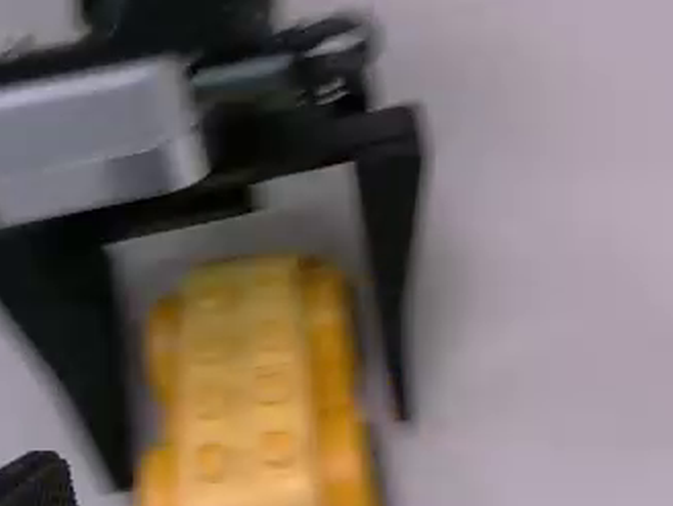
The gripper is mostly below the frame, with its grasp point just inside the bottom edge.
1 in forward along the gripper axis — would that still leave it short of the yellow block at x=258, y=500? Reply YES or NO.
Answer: YES
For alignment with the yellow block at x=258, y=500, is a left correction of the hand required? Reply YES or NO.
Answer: YES
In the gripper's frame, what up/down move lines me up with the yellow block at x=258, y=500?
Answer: down by 2.9 in
